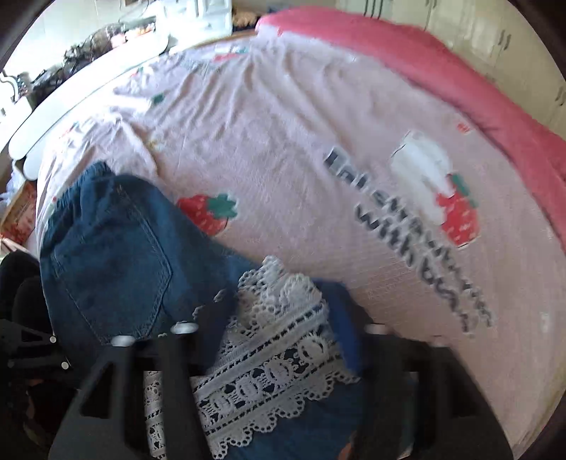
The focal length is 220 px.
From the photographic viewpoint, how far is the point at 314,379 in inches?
4.05

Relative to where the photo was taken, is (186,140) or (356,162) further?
(186,140)

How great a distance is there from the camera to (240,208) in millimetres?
193

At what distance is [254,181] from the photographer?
0.679 ft

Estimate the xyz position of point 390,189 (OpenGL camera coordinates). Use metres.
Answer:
(0.112, 0.044, -0.198)

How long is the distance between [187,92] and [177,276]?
34.1 centimetres

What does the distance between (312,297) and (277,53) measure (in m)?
0.548

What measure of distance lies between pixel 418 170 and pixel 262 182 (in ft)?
0.596

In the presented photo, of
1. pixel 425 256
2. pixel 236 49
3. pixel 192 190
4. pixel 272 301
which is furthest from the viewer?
pixel 236 49

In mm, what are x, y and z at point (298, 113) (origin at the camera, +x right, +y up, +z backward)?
(23, 161, -260)

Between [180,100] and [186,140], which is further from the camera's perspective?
[180,100]

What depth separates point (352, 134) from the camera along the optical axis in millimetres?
238

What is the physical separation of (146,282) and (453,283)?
262 millimetres

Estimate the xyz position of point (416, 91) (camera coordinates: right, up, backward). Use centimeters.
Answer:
(28.3, 29.6, -31.5)

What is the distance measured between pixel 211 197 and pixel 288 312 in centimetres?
13.6

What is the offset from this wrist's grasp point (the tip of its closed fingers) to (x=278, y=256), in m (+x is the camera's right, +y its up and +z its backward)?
(-0.002, 0.018, -0.040)

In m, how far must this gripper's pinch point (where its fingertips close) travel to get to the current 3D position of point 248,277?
0.023

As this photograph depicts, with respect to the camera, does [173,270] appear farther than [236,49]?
No

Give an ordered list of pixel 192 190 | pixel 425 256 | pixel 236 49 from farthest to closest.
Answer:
pixel 236 49, pixel 192 190, pixel 425 256

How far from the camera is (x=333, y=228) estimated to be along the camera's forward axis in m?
0.179

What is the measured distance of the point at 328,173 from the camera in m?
0.208

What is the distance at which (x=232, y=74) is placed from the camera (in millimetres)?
333

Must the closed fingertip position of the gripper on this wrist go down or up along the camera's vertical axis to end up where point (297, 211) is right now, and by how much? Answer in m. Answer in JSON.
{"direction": "up", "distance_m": 0.056}

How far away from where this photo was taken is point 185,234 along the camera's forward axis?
153 millimetres

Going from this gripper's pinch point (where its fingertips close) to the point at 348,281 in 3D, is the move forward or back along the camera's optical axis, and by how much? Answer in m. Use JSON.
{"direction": "forward", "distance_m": 0.028}

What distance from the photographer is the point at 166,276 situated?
139 mm

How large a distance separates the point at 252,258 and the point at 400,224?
13.6 centimetres
